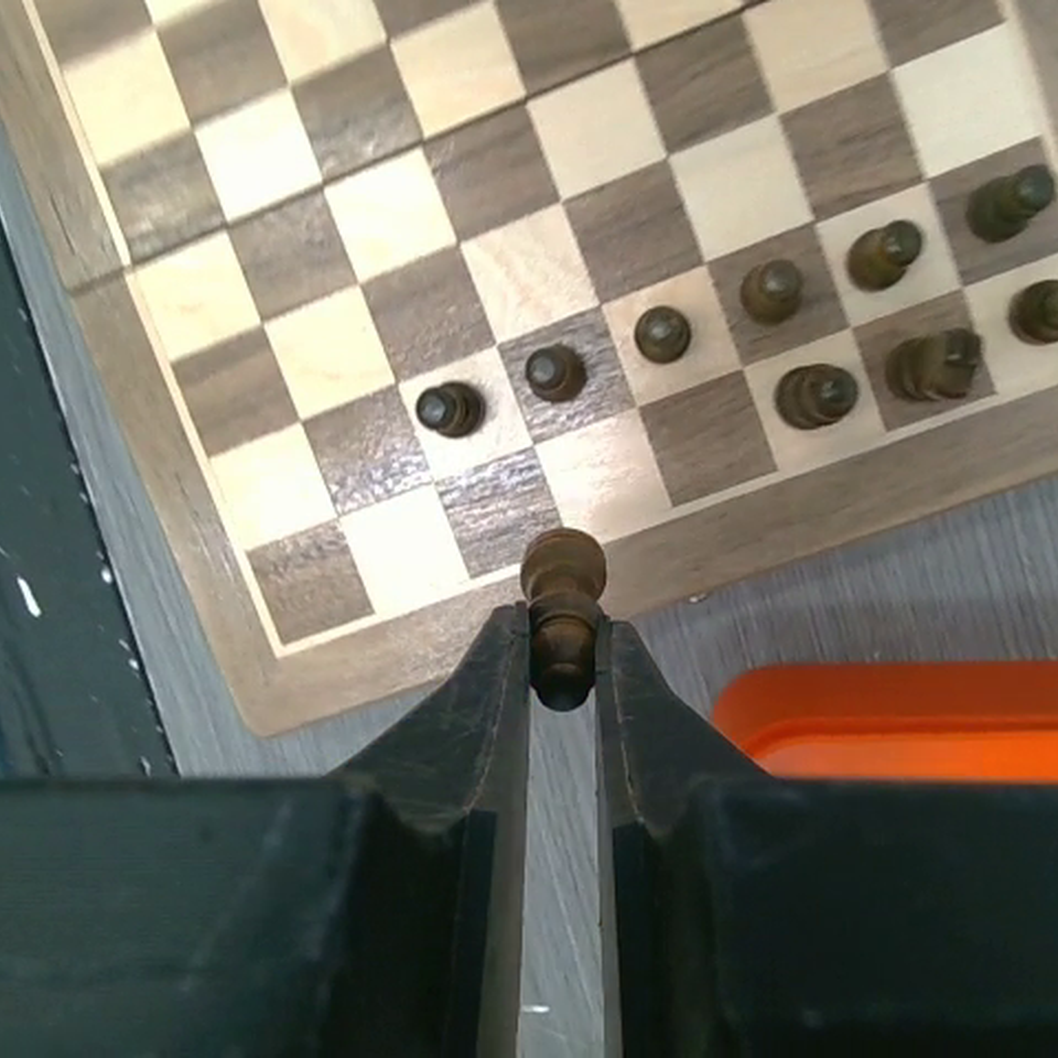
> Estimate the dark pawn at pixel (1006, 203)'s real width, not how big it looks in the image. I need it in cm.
1.4
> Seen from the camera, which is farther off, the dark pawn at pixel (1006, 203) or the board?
board
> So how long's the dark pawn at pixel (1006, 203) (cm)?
2.4
